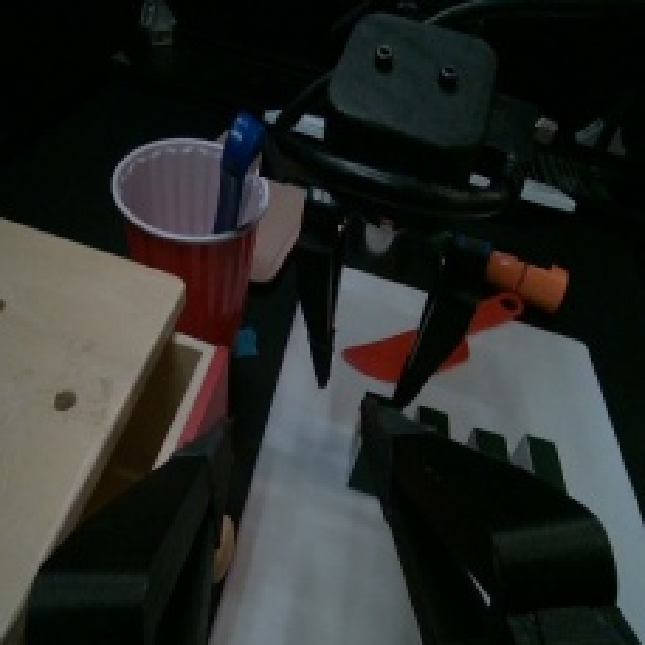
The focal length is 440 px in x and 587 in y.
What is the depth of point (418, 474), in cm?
10.2
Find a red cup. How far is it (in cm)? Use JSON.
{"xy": [164, 192], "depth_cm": 28.6}
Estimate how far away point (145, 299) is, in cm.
19.6
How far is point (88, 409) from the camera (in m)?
0.159
